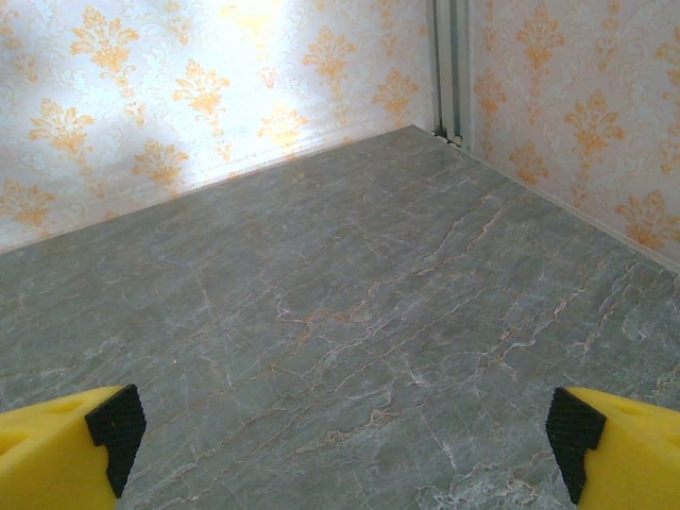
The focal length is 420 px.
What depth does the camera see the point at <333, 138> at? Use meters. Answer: 0.524 m or so.
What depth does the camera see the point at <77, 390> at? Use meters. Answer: 0.253 m or so.
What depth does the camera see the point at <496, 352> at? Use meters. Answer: 0.224 m or so.
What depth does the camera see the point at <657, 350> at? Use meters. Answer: 0.208 m or so.
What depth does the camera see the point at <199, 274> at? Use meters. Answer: 0.335 m or so.
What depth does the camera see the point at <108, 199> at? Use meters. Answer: 0.470 m or so.
